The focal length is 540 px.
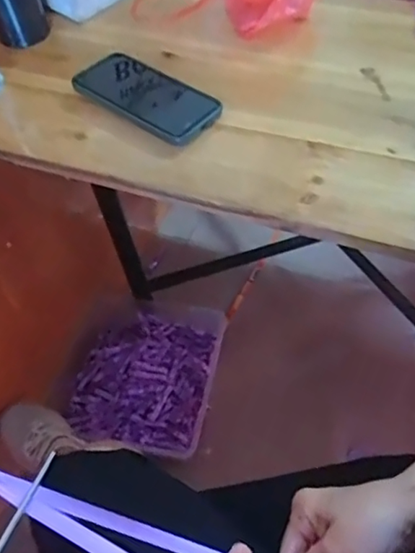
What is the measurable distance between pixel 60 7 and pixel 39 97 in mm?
167

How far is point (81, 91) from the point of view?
1.997 ft

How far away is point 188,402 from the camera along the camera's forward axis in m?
1.070

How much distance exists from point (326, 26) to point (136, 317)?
0.704 meters

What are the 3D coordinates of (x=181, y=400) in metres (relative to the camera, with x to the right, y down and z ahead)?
(-0.049, 0.237, 1.068)

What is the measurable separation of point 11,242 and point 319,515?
647mm

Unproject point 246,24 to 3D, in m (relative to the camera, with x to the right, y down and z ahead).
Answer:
(0.049, -0.316, 0.664)

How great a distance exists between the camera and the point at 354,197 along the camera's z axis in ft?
1.641

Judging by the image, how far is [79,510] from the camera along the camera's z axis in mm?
387

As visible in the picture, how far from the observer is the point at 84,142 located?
1.916 feet

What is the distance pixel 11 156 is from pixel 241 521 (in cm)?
42.9

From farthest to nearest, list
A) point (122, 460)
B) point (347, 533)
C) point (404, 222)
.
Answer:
point (122, 460), point (404, 222), point (347, 533)

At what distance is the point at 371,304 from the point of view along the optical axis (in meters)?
1.245

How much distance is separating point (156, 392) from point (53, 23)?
66.7 centimetres

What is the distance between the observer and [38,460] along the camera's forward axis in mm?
900

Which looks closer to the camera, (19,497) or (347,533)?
(19,497)

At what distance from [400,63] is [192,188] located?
0.300 m

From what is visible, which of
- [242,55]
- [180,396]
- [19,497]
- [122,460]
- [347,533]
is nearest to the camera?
[19,497]

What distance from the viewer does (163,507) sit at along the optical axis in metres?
0.502

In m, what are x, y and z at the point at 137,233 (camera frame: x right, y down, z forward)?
(-0.175, -0.109, 1.377)

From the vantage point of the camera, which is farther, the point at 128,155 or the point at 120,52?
the point at 120,52

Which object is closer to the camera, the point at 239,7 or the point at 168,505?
the point at 168,505

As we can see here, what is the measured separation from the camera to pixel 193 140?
55.6cm
